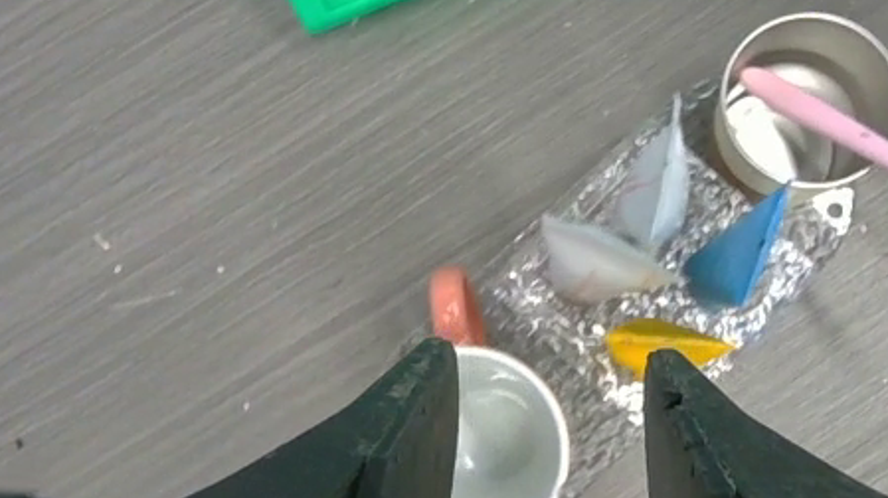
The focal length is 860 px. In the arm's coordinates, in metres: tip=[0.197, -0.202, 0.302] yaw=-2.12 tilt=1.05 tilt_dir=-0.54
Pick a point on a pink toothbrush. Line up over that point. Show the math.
Pink toothbrush: at (786, 97)
Where the gripper would land: (566, 394)
Error right in the picture ≈ 0.099 m
Error up in the picture ≈ 0.130 m
Picture right, in the arm's axes = (cos(yaw), sin(yaw)) = (cos(-2.12), sin(-2.12)) = (-0.522, -0.853)
Picture up, in the arm's axes = (-sin(yaw), cos(yaw)) = (0.853, -0.522)
Move = error right · picture right + error up · picture up = 0.099 · (-0.522, -0.853) + 0.130 · (0.853, -0.522) = (0.059, -0.152) m
New position = tip + move = (0.197, -0.202) + (0.059, -0.152) = (0.256, -0.354) m
Length of the move = √(0.059² + (-0.152)²) = 0.163 m
Lined up already (within 0.02 m)? 0.163 ≥ 0.02, so no
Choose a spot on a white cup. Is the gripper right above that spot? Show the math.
White cup: at (511, 427)
Where the gripper would land: (566, 394)
Error right in the picture ≈ -0.025 m
Error up in the picture ≈ -0.014 m
Picture right, in the arm's axes = (cos(yaw), sin(yaw)) = (cos(-2.12), sin(-2.12)) = (-0.522, -0.853)
Picture up, in the arm's axes = (-sin(yaw), cos(yaw)) = (0.853, -0.522)
Move = error right · picture right + error up · picture up = -0.025 · (-0.522, -0.853) + (-0.014) · (0.853, -0.522) = (0.001, 0.029) m
New position = tip + move = (0.197, -0.202) + (0.001, 0.029) = (0.198, -0.173) m
Length of the move = √(0.001² + 0.029²) = 0.029 m
Lined up (within 0.02 m)? 0.029 ≥ 0.02, so no
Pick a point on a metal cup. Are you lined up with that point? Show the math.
Metal cup: at (815, 48)
Where the gripper would land: (566, 394)
Error right in the picture ≈ 0.116 m
Error up in the picture ≈ 0.157 m
Picture right, in the arm's axes = (cos(yaw), sin(yaw)) = (cos(-2.12), sin(-2.12)) = (-0.522, -0.853)
Picture up, in the arm's axes = (-sin(yaw), cos(yaw)) = (0.853, -0.522)
Move = error right · picture right + error up · picture up = 0.116 · (-0.522, -0.853) + 0.157 · (0.853, -0.522) = (0.073, -0.181) m
New position = tip + move = (0.197, -0.202) + (0.073, -0.181) = (0.270, -0.383) m
Length of the move = √(0.073² + (-0.181)²) = 0.195 m
Lined up (within 0.02 m)? 0.195 ≥ 0.02, so no
